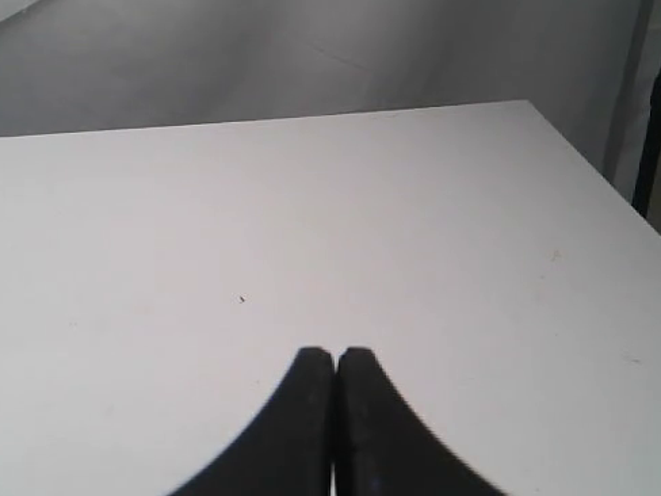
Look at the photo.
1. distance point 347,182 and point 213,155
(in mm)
131 mm
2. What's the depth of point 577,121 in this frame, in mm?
969 mm
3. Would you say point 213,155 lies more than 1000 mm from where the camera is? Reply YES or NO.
NO
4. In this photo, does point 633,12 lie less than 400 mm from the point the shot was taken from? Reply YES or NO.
NO
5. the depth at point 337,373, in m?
0.104 m
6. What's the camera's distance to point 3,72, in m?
0.843 m
